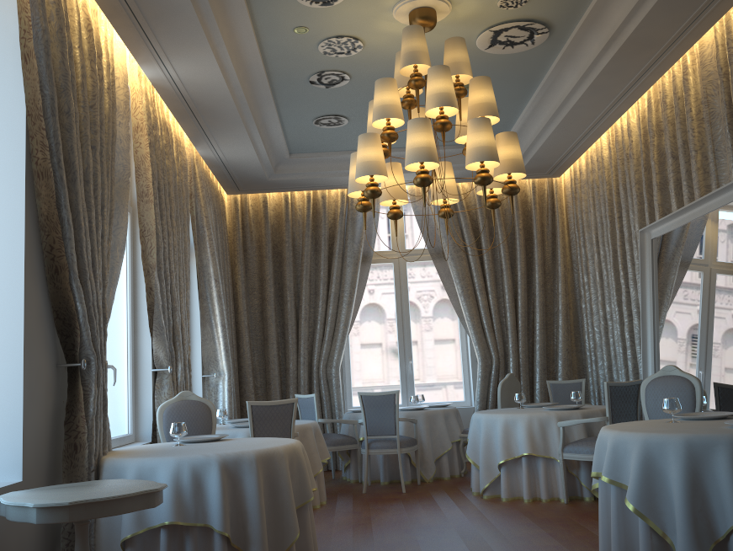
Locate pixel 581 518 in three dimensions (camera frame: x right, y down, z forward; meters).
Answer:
(1.79, 2.03, 6.29)

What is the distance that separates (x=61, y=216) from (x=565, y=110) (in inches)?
227

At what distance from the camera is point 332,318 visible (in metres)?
10.7

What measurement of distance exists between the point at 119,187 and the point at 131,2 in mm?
1466

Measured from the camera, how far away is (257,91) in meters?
7.73

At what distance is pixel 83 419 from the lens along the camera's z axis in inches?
187

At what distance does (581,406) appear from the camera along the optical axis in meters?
7.48

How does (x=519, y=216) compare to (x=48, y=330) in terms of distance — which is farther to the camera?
(x=519, y=216)

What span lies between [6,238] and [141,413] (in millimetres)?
3070

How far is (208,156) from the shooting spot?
9.14 metres

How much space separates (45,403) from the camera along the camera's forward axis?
15.2ft

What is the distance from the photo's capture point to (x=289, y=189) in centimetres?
1090

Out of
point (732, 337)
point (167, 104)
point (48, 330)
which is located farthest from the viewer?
point (167, 104)

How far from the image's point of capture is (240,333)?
1068cm

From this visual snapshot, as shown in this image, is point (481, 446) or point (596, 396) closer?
point (481, 446)

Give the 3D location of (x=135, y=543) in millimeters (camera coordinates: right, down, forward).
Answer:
(-1414, 1637, 4533)

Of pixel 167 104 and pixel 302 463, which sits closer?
pixel 302 463

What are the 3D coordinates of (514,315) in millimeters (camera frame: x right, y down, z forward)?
(2128, 574, 10793)

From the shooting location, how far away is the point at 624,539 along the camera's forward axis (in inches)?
186

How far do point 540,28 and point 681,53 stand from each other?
4.46 feet

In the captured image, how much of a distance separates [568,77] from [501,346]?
4.25m

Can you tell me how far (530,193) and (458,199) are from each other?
4.85m

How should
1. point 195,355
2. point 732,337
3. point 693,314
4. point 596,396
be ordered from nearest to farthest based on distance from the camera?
point 732,337
point 693,314
point 195,355
point 596,396
